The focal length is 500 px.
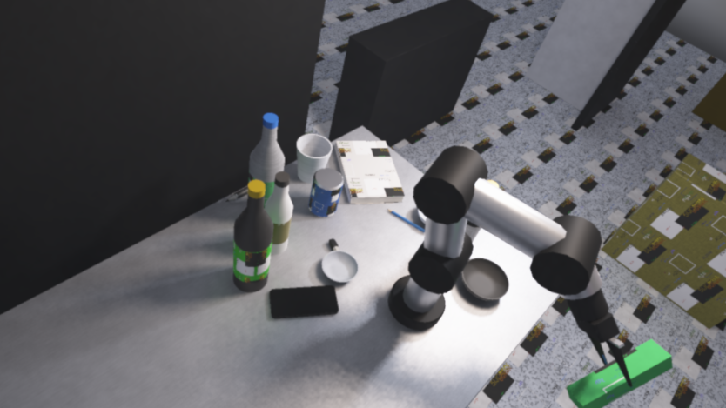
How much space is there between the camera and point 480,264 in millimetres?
1236

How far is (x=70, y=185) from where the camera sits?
3.833 ft

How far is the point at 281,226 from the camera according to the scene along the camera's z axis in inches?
42.42

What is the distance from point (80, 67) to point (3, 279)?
58.6cm

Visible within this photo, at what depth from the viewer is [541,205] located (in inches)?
104.20

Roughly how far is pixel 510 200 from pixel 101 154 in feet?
3.089

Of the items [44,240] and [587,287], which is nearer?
[587,287]

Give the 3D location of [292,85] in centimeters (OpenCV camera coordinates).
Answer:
(-21.9, -37.0, 155.2)

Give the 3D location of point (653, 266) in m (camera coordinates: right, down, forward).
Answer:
(1.373, 0.297, 2.362)

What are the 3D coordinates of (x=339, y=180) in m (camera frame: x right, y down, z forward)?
(-0.056, -0.057, 1.199)

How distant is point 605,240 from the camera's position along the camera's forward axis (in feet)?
8.430

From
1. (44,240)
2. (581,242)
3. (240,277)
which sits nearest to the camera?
(581,242)

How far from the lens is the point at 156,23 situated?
3.493 ft

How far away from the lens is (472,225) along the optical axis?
46.36 inches

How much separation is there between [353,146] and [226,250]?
48.8cm

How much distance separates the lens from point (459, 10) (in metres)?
2.538

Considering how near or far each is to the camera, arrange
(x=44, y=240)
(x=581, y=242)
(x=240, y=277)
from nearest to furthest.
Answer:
(x=581, y=242), (x=240, y=277), (x=44, y=240)

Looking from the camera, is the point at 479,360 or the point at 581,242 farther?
the point at 479,360

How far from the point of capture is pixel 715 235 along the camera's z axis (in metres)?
2.107

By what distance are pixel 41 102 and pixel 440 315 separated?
0.936m

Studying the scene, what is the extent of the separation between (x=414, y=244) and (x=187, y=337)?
22.86 inches

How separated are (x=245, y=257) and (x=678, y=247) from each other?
6.809 ft
